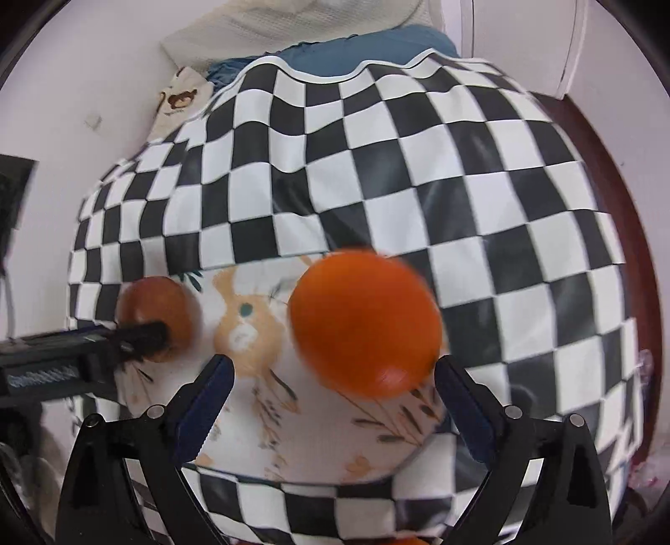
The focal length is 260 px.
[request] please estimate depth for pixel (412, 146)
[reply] Around 16.5 cm.
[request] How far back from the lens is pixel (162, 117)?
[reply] Approximately 85.0 cm.
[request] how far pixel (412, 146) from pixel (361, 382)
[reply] Roughly 16.1 cm in a straight line.
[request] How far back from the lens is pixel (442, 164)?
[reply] Estimated at 15.8 cm.
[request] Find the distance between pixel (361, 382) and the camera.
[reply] 11.4 cm, roughly.
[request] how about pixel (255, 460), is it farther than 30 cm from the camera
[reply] no
